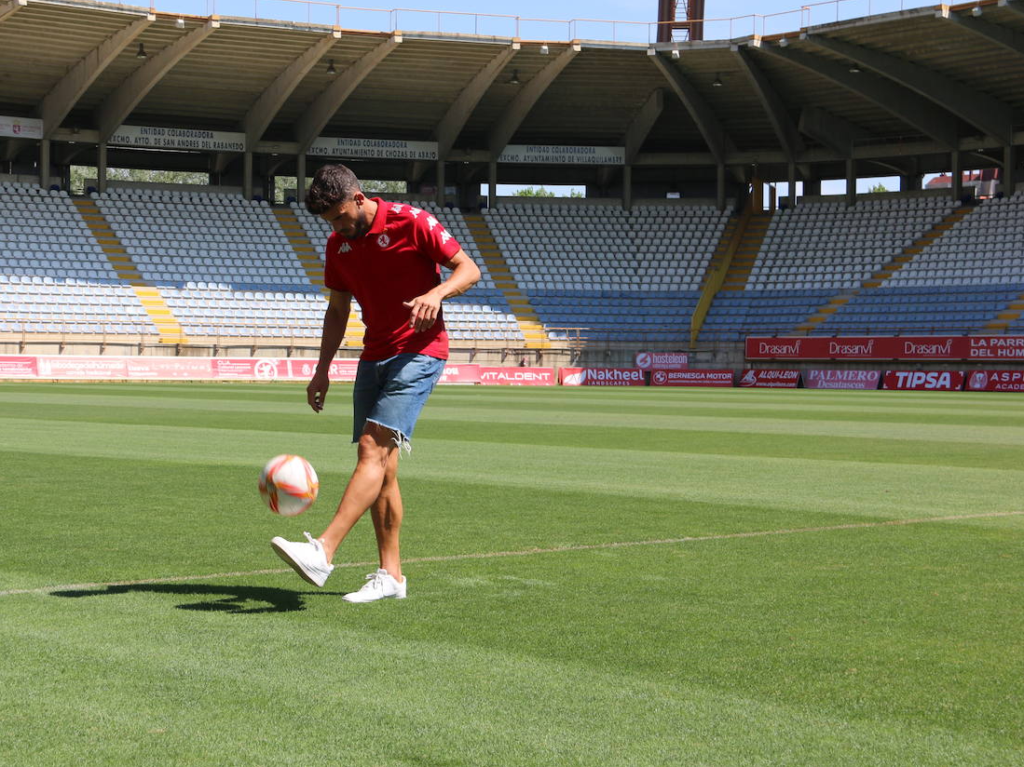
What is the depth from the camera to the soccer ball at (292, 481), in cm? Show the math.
Opposite edges: (288, 454), (288, 516)
Real size across the line of sight ≈ 30.1 cm
Size in pixels = 516 - 454 = 62 px
Focal length ≈ 1320 px
Distance from the camera = focal length × real size / size in pixels = 1320 × 30.1 / 62 = 640.8 cm
